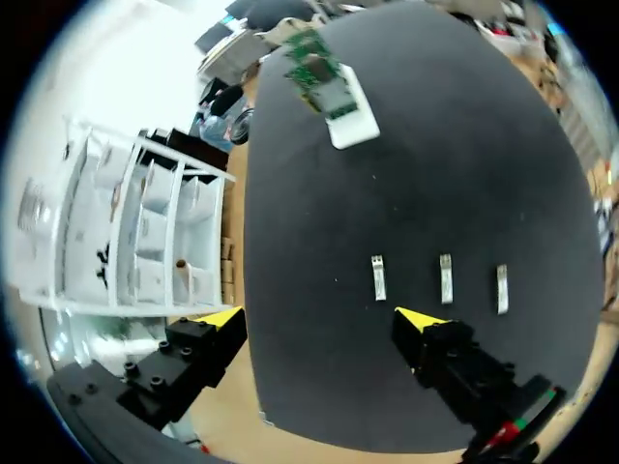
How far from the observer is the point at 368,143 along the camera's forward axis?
0.971 feet

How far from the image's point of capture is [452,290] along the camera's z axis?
20.6 centimetres

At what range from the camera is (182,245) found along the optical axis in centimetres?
158.0

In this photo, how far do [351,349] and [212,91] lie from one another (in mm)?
2672

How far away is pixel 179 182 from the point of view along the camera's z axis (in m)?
1.20

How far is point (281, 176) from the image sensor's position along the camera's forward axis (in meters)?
0.38

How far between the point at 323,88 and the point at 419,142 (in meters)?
0.16

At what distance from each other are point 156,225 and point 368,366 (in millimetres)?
1379

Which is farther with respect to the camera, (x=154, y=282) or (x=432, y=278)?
(x=154, y=282)

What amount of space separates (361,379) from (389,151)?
34.1 cm

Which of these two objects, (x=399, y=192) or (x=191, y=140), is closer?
(x=399, y=192)

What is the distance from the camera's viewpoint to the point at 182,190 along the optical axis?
1.46m

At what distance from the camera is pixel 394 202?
0.26 meters

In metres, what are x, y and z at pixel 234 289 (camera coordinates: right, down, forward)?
(-0.660, 0.418, 1.464)

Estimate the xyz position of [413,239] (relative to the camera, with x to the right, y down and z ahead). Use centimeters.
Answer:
(12.2, 0.4, 24.3)

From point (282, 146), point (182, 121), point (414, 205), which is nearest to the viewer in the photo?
point (414, 205)

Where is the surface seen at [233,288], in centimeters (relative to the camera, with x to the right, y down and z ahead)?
(-67.3, 41.3, 147.4)

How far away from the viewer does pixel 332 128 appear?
32.9 centimetres

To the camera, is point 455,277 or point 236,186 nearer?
point 455,277

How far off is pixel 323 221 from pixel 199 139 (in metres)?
1.91

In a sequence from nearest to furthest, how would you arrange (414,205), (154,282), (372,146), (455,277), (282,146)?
1. (455,277)
2. (414,205)
3. (372,146)
4. (282,146)
5. (154,282)

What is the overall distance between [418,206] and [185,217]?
1.68 metres

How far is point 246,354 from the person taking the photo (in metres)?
1.30
